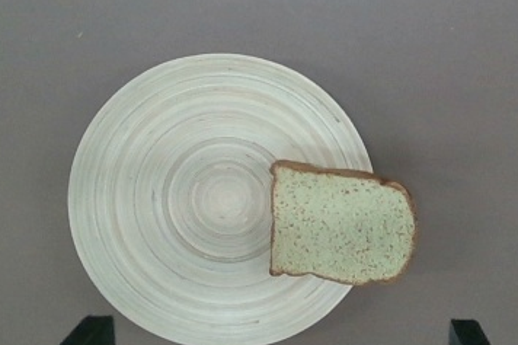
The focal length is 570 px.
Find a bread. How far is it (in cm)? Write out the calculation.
Position in the image: (342, 227)
Opposite edges: (273, 216), (415, 234)
Apparent span = sqrt((415 - 273)^2 + (234 - 216)^2) = 143 px
Physical span ≈ 13.7 cm
Depth = focal length * physical span / apparent span = 570 * 13.7 / 143 = 54.6 cm
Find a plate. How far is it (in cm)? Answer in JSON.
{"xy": [168, 197], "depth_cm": 56.6}
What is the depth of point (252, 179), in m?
0.569
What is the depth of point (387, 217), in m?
0.525
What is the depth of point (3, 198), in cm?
57.4
